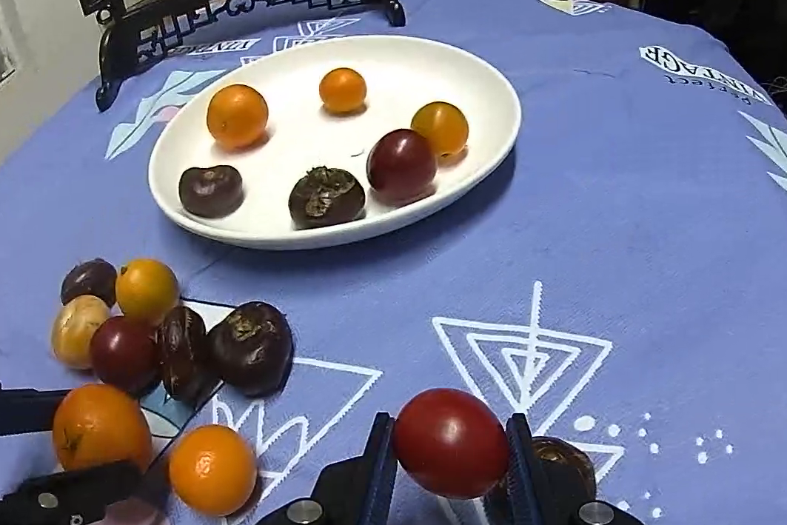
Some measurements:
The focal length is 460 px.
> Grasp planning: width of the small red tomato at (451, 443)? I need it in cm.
2.6 cm
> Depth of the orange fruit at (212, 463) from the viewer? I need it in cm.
14.8 cm
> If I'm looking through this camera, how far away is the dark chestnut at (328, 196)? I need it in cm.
22.3 cm
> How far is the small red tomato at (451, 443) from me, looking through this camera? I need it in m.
0.107 m
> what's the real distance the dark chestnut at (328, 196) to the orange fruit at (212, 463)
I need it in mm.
141 mm
